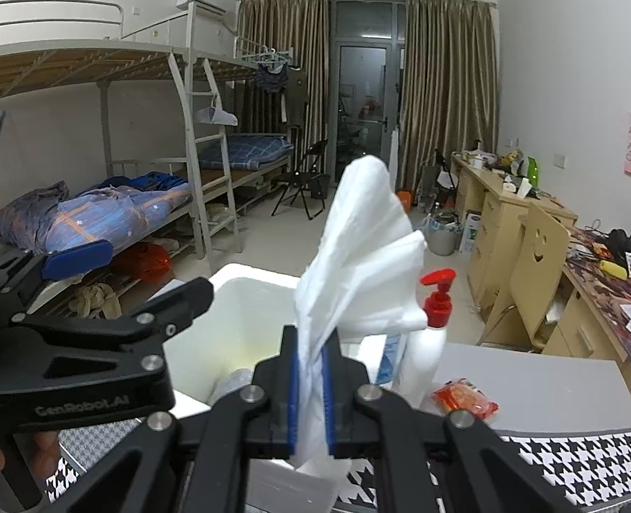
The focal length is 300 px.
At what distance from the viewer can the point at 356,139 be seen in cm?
364.4

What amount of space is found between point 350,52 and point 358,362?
158.27 inches

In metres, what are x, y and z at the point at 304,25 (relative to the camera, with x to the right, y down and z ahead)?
(-0.115, -2.838, 2.920)

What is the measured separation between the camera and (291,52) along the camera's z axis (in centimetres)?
303.3

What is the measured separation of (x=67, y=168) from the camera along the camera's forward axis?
165.6 centimetres

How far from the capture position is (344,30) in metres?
3.018

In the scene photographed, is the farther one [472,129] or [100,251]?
[472,129]

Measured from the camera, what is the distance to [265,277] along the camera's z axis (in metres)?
0.294

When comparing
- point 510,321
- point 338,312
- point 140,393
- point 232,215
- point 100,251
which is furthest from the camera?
point 232,215

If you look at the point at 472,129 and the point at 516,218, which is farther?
the point at 472,129

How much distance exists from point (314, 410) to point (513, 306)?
4.623 feet

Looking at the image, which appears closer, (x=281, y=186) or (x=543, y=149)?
(x=543, y=149)

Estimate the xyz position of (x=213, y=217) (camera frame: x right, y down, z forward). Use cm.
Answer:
(-77.6, -30.1, 220.5)

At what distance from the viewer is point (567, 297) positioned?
0.762 metres

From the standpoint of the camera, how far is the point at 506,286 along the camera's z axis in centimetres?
124.9

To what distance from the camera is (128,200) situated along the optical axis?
126.8 centimetres

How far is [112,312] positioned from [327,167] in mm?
3149

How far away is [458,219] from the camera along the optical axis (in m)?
2.302

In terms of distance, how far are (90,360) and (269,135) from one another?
3780 millimetres

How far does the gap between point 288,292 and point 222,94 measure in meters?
3.879

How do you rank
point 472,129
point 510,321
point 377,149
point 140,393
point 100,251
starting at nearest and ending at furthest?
point 140,393 < point 100,251 < point 510,321 < point 472,129 < point 377,149

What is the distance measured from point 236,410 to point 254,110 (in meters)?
4.087

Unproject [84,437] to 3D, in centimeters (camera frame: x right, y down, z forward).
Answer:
(-28.0, 22.2, 23.6)
